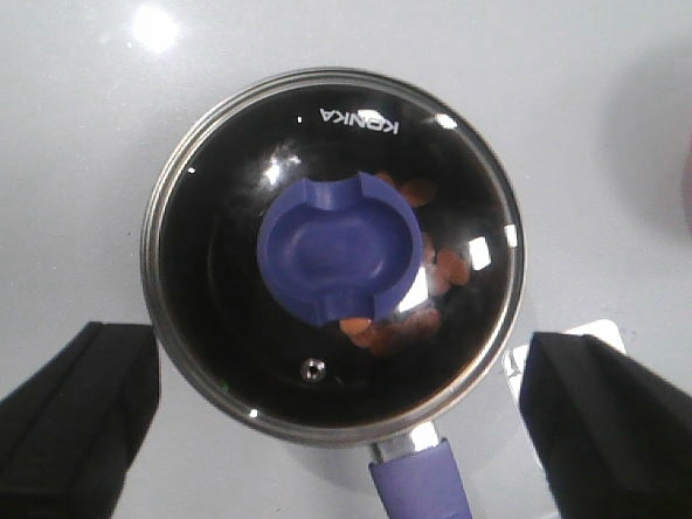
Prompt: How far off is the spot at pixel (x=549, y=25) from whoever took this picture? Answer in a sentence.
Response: From where the picture was taken, the spot at pixel (x=549, y=25) is about 14.1 inches away.

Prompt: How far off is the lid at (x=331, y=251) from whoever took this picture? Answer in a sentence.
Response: From where the picture was taken, the lid at (x=331, y=251) is about 8.4 inches away.

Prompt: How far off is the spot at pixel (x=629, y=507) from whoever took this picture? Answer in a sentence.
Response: From where the picture was taken, the spot at pixel (x=629, y=507) is about 2.9 inches away.

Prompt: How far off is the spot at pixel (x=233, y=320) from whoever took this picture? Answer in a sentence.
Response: From where the picture was taken, the spot at pixel (x=233, y=320) is about 10.4 inches away.

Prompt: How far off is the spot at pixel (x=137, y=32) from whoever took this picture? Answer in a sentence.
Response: From where the picture was taken, the spot at pixel (x=137, y=32) is about 13.8 inches away.

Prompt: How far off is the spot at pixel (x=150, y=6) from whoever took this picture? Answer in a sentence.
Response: From where the picture was taken, the spot at pixel (x=150, y=6) is about 13.8 inches away.

